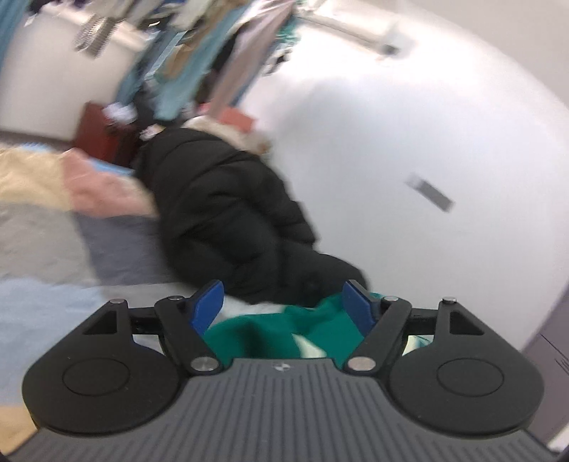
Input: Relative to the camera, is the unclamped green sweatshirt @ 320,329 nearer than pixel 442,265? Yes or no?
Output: Yes.
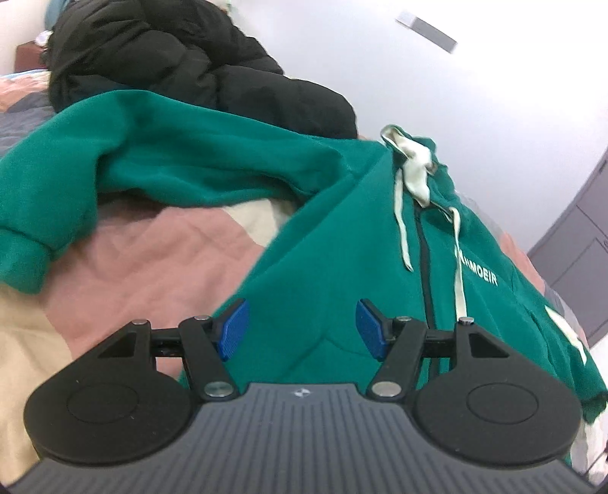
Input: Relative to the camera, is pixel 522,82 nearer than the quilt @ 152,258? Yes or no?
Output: No.
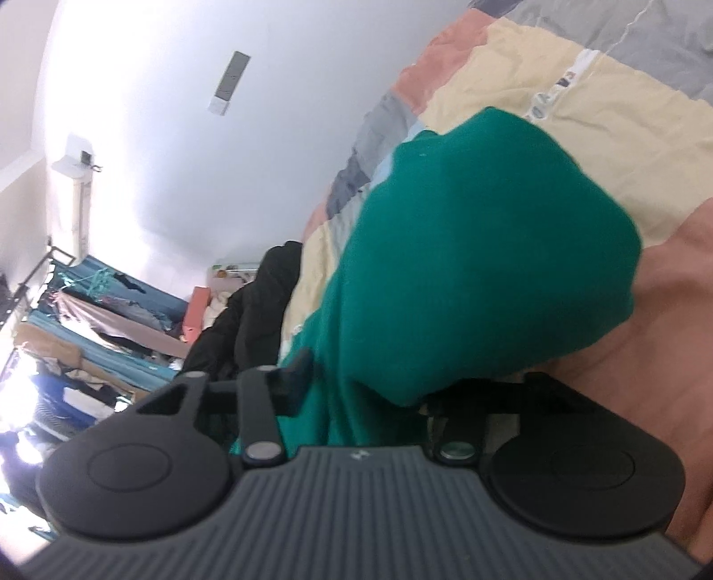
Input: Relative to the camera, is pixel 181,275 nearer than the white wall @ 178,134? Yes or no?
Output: No.
